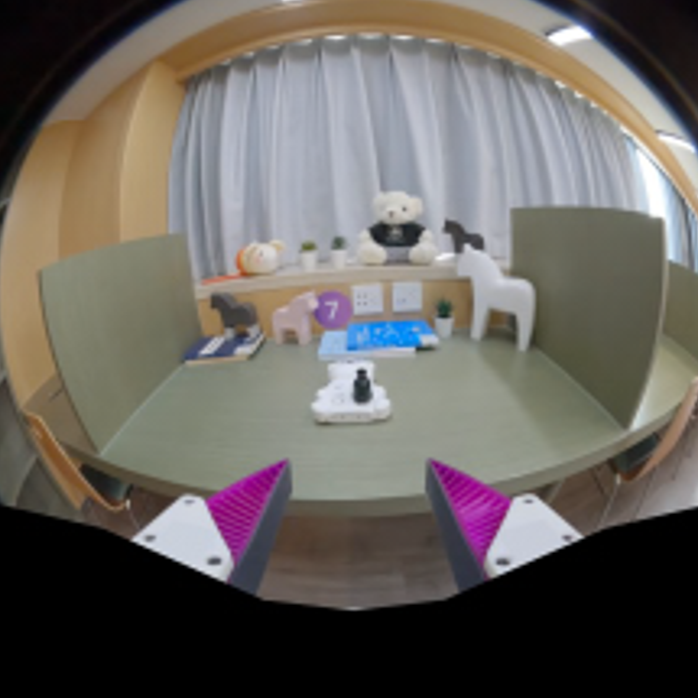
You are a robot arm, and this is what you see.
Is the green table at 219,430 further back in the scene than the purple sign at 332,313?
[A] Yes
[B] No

B

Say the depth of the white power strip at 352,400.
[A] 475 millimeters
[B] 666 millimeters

A

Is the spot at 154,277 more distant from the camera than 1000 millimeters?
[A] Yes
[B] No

B

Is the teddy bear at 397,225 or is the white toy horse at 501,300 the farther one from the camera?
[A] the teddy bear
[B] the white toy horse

A

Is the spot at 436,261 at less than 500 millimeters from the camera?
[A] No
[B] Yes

A

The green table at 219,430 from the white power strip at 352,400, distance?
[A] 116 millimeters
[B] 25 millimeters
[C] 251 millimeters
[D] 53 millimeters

C

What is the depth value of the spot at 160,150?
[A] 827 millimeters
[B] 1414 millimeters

A

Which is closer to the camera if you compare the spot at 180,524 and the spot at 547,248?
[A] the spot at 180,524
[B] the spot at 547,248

A

